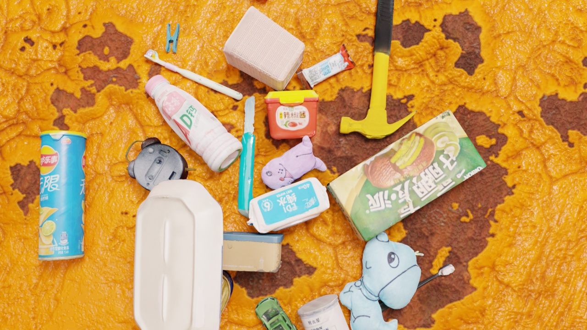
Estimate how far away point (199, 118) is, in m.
0.688
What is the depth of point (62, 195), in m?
0.673
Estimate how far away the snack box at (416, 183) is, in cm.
70.6
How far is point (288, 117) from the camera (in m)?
0.676
